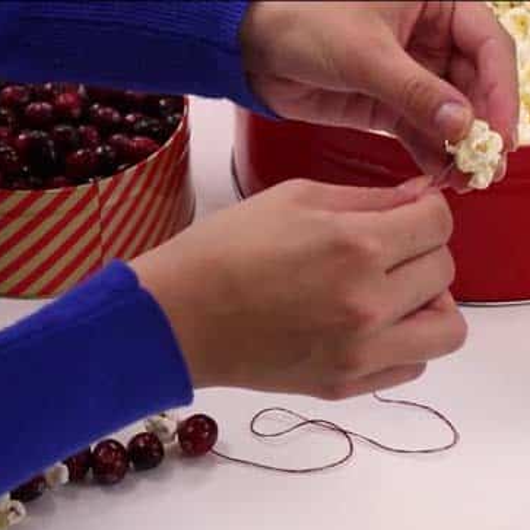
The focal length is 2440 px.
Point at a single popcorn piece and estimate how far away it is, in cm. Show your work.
Pixel: (478, 154)
Edges: (478, 189), (479, 120)
Apparent span = √((479 − 478)² + (189 − 120)²) = 69 px
Physical span ≈ 2.6 cm
Depth = focal length × physical span / apparent span = 2440 × 2.6 / 69 = 91.9 cm
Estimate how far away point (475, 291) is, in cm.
105.2
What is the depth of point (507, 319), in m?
1.05
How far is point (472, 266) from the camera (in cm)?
104.4
